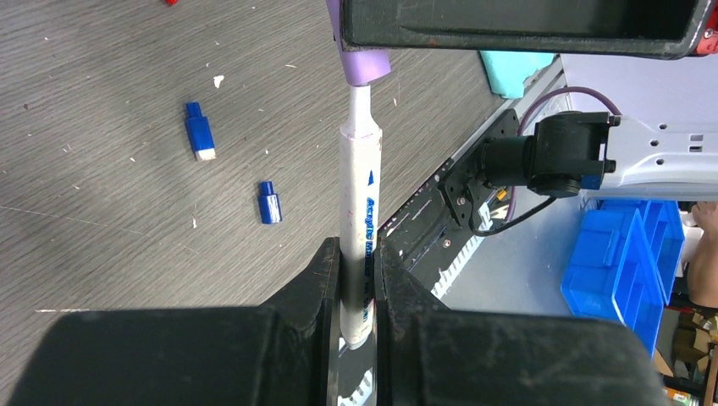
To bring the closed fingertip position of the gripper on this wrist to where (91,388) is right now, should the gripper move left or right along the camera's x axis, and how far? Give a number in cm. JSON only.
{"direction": "left", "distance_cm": 2.0}

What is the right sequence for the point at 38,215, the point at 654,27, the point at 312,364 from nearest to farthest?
the point at 312,364 < the point at 654,27 < the point at 38,215

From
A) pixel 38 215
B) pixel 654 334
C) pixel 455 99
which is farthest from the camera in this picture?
pixel 654 334

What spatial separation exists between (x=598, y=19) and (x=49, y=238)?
0.275 meters

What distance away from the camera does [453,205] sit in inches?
17.34

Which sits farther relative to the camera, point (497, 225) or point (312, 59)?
point (497, 225)

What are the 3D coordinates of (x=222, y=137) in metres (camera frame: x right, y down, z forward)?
(-0.101, -0.051, 0.271)

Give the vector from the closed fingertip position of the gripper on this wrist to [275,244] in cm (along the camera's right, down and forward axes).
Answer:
(-6.6, 1.5, 15.2)

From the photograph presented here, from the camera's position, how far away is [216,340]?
33 mm

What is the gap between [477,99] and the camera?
483 millimetres

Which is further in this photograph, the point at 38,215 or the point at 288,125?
the point at 288,125

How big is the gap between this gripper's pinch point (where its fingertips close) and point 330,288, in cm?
5.6

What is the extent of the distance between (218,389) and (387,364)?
0.027 m

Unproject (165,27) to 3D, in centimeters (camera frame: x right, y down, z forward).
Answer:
(-13.0, -12.0, 24.5)

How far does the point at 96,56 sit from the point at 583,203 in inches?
31.12

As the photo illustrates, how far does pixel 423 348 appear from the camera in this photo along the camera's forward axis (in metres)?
0.035

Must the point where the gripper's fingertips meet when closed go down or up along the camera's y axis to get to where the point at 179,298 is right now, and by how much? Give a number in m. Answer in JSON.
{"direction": "down", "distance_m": 0.048}

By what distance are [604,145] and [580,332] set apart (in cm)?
40.8

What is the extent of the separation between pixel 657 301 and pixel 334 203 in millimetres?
854

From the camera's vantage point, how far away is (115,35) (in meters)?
0.227

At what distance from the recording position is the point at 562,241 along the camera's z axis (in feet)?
2.164

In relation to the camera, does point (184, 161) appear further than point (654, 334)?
No

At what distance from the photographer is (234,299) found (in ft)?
0.922

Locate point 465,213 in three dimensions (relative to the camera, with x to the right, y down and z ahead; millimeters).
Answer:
(133, 10, 457)

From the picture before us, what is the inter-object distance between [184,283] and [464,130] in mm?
364

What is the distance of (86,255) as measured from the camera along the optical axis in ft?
0.725

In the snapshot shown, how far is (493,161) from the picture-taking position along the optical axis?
1.493ft
